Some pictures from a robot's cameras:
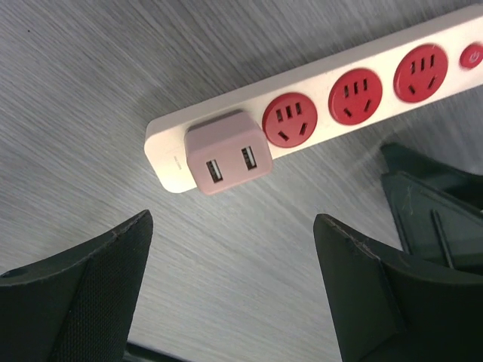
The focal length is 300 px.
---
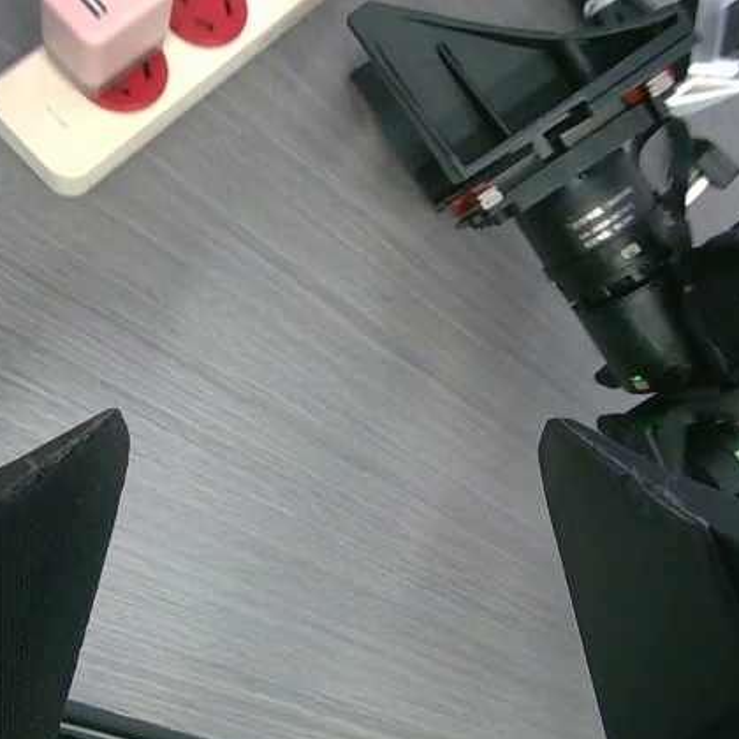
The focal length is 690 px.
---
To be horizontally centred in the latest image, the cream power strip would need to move right.
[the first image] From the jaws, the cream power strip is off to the right as seen in the photo.
